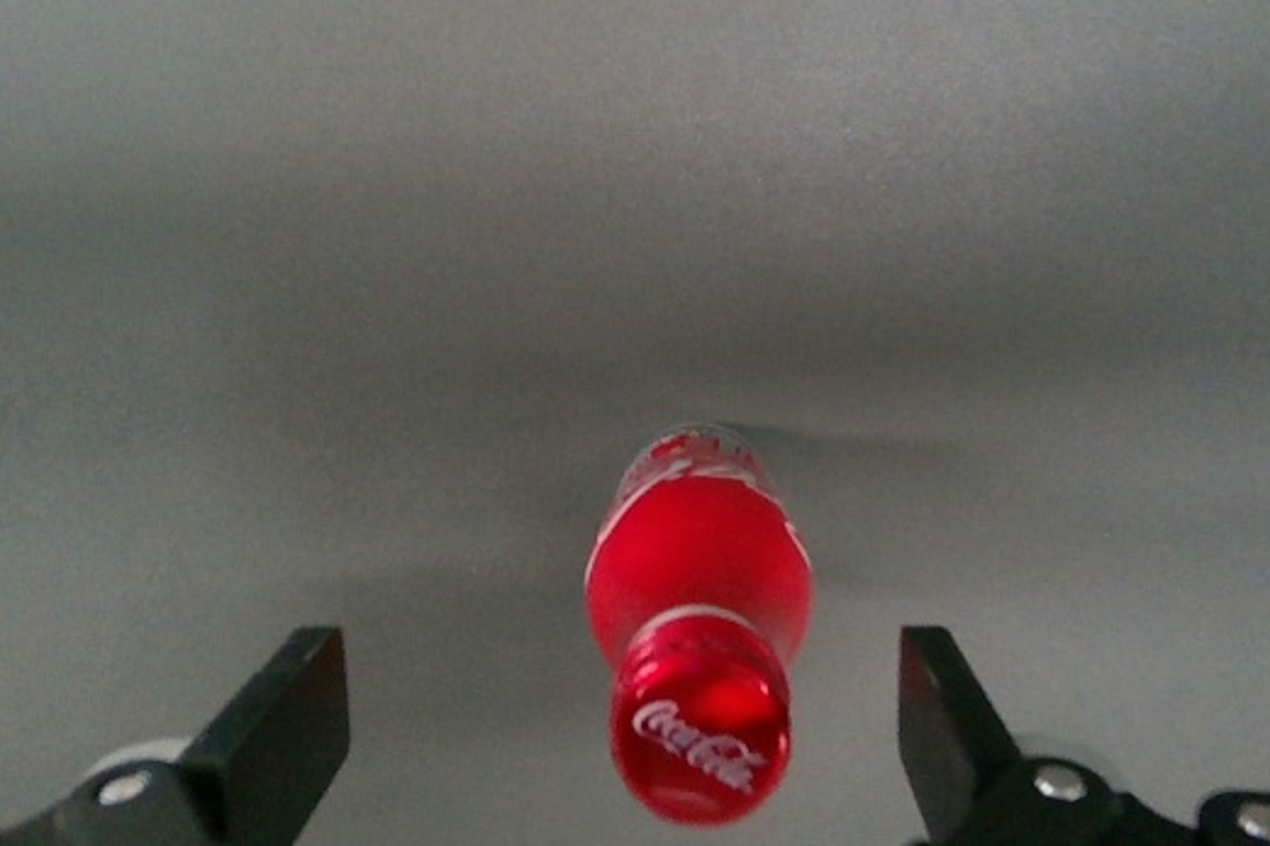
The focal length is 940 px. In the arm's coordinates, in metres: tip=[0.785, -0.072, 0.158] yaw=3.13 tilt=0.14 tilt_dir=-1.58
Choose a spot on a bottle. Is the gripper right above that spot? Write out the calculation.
Bottle: at (700, 574)
Spot straight below the gripper: (612, 643)
Error right in the picture ≈ 0.015 m
Error up in the picture ≈ 0.006 m
Picture right, in the arm's axes = (cos(yaw), sin(yaw)) = (cos(3.13), sin(3.13)) = (-1.000, 0.012)
Picture up, in the arm's axes = (-sin(yaw), cos(yaw)) = (-0.012, -1.000)
Move = error right × picture right + error up × picture up = 0.015 × (-1.000, 0.012) + 0.006 × (-0.012, -1.000) = (-0.015, -0.006) m
New position = tip + move = (0.785, -0.072) + (-0.015, -0.006) = (0.770, -0.078) m
Length of the move = √((-0.015)² + (-0.006)²) = 0.016 m
Lined up (within 0.02 m)? 0.016 < 0.02, so yes
